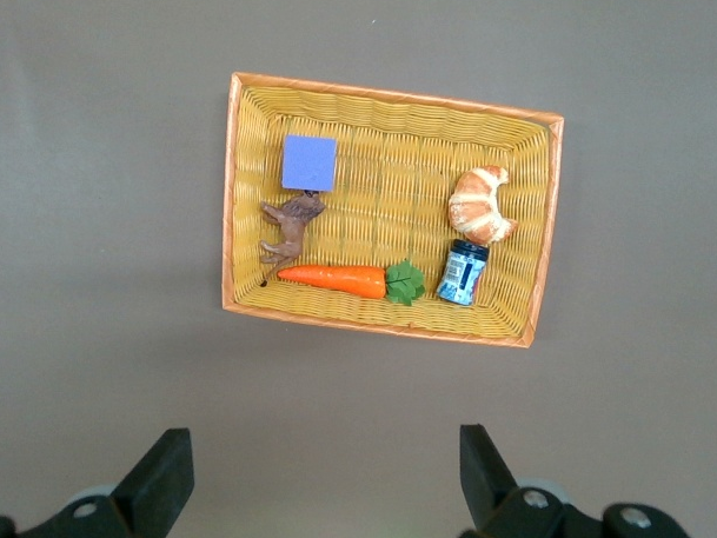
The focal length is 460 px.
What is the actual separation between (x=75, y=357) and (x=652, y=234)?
2.610 ft

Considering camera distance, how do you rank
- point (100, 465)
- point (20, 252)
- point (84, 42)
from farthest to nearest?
point (100, 465) → point (20, 252) → point (84, 42)

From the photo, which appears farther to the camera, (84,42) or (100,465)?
(100,465)

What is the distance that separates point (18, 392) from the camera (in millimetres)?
627

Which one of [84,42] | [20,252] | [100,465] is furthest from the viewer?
[100,465]

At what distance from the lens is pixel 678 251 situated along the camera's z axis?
1.974 ft

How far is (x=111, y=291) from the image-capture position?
608mm

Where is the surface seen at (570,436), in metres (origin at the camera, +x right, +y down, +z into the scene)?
(0.299, 0.236, 0.639)

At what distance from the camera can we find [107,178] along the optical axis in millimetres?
587

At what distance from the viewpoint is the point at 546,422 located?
636 millimetres

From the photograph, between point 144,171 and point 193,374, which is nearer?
point 144,171

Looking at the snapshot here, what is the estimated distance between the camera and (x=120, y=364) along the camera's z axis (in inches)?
24.47

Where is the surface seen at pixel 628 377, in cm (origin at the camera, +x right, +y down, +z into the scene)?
(37.4, 15.0, 62.7)

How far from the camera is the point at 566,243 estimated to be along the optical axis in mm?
600

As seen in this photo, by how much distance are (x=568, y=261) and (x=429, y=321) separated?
0.206 metres

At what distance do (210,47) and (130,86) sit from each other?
114 mm

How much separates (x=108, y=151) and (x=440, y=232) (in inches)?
17.43

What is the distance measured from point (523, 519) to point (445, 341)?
1.737 ft

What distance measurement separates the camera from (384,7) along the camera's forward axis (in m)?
0.558

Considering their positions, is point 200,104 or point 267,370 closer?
point 200,104

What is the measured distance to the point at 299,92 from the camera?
1.699 ft

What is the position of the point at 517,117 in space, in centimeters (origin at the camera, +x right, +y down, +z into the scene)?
(18.5, -17.6, 52.5)

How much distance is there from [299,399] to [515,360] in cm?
30.1
